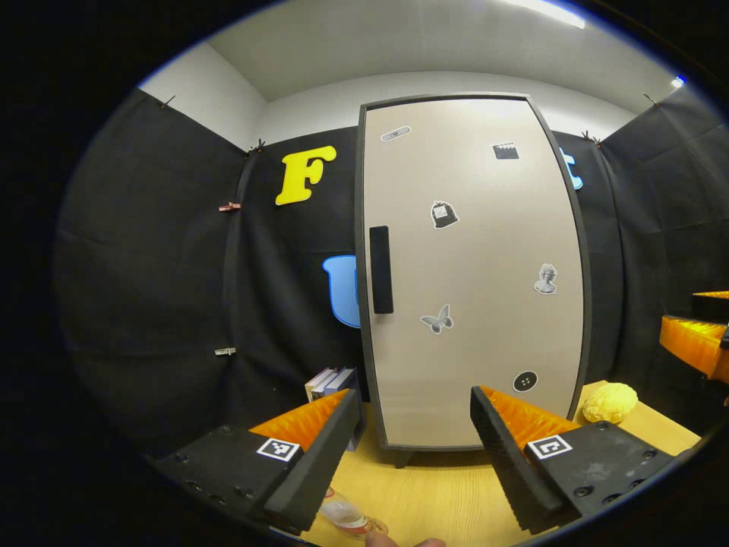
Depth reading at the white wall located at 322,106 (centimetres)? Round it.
110

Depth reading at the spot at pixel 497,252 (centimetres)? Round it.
32

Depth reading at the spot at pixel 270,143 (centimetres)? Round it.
113

